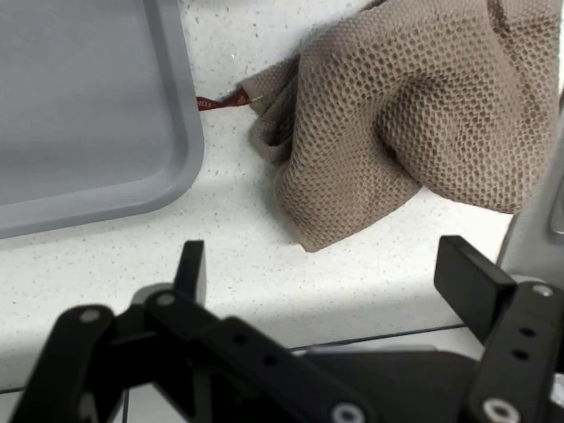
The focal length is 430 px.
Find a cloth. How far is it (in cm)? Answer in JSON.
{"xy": [360, 129], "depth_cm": 30.6}
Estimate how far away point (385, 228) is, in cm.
39.5
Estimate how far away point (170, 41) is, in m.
0.260
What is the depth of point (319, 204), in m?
0.316
